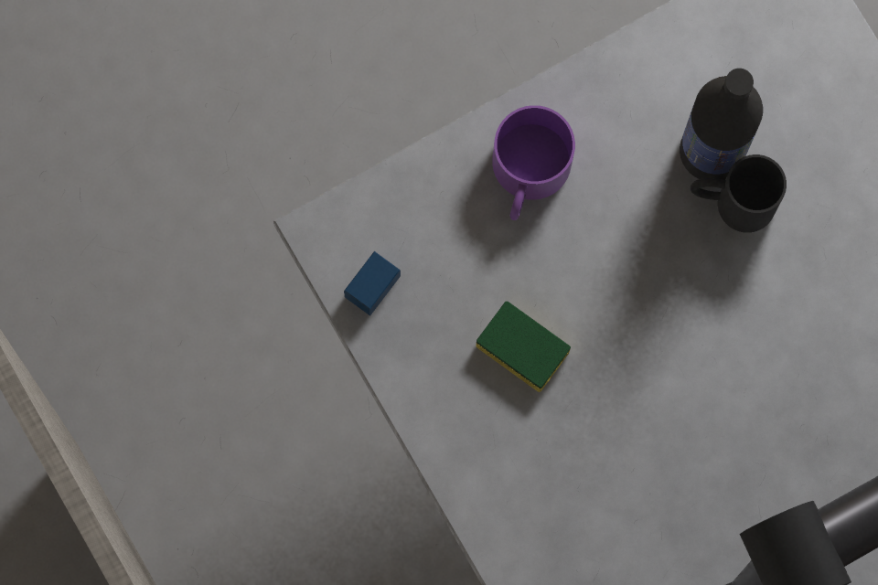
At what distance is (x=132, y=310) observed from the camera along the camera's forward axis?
4312 millimetres

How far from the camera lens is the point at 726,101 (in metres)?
3.385

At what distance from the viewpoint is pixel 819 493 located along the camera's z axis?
140.43 inches

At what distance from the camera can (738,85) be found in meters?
3.349

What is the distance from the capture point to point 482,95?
172.33 inches

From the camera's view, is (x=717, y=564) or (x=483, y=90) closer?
(x=717, y=564)

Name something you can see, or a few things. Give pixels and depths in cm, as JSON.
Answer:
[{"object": "sponge", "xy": [522, 346], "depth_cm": 356.4}, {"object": "mug", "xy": [746, 193], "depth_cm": 363.1}]

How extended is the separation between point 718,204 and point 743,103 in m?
0.255

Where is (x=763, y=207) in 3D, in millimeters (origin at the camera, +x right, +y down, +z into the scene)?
(373, -97, 3628)

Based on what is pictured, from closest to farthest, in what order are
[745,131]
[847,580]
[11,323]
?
[847,580], [745,131], [11,323]

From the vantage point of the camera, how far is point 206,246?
14.207 feet

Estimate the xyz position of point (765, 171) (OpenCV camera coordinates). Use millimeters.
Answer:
(371, -138, 3587)

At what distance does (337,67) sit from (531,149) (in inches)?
31.44

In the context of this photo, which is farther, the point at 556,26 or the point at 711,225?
the point at 556,26

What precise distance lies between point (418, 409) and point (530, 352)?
0.471 feet

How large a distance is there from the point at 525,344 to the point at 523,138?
249 mm

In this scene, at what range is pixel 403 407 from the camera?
358.1 centimetres

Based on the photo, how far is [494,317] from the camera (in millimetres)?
3570
